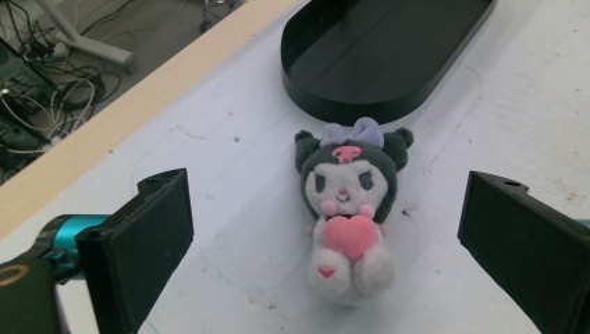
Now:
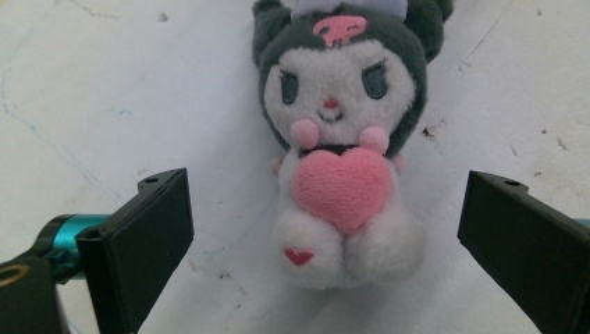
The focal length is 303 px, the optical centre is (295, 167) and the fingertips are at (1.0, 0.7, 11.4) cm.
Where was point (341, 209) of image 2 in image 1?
[349, 245]
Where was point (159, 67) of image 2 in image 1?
[232, 169]
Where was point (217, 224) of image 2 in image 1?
[268, 271]
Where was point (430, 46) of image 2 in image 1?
[399, 161]
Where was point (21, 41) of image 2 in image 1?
[146, 152]
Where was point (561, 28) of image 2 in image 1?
[484, 150]
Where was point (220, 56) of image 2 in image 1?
[272, 164]
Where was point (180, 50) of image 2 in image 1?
[246, 159]
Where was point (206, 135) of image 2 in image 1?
[262, 213]
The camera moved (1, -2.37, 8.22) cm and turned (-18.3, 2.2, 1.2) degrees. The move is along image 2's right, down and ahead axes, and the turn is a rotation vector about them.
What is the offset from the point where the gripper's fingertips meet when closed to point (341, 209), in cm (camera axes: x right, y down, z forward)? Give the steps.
In image 1: (349, 245)
Lens distortion: small
With the camera's turn undone = (349, 245) rotated by (18.3, -2.2, -1.2) degrees = (336, 145)
Disparity in y = 145 - 209 = -64 px
Pixels from centre = 145 - 167 = -22 px
Depth = (focal length * move down - pixels from centre * move ahead) / disparity = (303 * (-2.37) - (-22) * 8.22) / (-64) = (-718.11 - (-180.84)) / (-64) = -537.27 / (-64) = 8.4 cm
Right of the camera = (x - centre x) * depth / focal length = (341 - 295) * 8.4 / 303 = 1.3 cm
Down from the camera = (y - centre y) * depth / focal length = (209 - 167) * 8.4 / 303 = 1.2 cm
Offset = (right, down, depth) - fingertips = (1.3, 1.2, 8.4) - (1.0, 0.7, 11.4) = (0.3, 0.5, -3.0) cm
Between the fingers? maybe
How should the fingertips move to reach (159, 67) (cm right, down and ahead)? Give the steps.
In image 1: (232, 169)
Lens distortion: small
With the camera's turn undone = (232, 169) rotated by (18.3, -2.2, -1.2) degrees = (215, 70)
Disparity in x = 215 - 159 = 56 px
Pixels from centre = 215 - 295 = -80 px
Depth = (focal length * move right - pixels from centre * move ahead) / disparity = (303 * 1 - (-80) * 8.22) / 56 = (303 - (-657.6)) / 56 = 960.6 / 56 = 17.2 cm
Right of the camera = (x - centre x) * depth / focal length = (159 - 295) * 17.2 / 303 = -7.7 cm
Down from the camera = (y - centre y) * depth / focal length = (67 - 167) * 17.2 / 303 = -5.7 cm
Offset = (right, down, depth) - fingertips = (-7.7, -5.7, 17.2) - (1.0, 0.7, 11.4) = (-8.7, -6.4, 5.8) cm
Between the fingers? no
